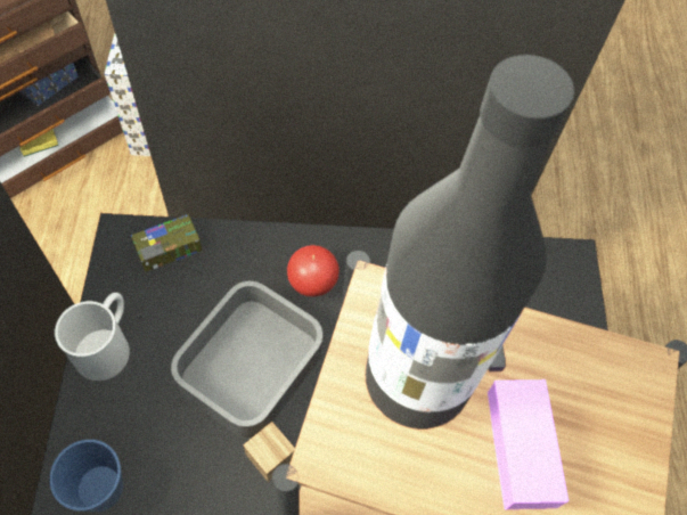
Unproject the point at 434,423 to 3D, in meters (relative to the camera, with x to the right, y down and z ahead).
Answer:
(0.061, 0.112, 0.508)

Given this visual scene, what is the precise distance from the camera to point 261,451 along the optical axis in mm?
978

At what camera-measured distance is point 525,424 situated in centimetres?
50.0

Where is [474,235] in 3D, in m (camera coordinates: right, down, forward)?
(0.057, -0.010, 0.330)

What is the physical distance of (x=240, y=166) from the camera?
1597 mm

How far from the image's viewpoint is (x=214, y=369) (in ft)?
3.542

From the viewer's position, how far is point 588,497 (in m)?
0.502

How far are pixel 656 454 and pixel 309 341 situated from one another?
0.647 metres

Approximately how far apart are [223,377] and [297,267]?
0.195 m

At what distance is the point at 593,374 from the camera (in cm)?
54.5

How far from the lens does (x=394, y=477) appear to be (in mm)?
501

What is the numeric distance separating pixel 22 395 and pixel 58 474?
411mm

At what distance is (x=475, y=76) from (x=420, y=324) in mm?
1042

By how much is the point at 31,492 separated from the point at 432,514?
3.641ft

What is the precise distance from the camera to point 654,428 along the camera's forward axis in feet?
1.731

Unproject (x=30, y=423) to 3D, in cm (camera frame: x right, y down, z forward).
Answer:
(-57.5, 30.5, 133.2)

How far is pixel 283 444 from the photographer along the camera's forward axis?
0.985 m
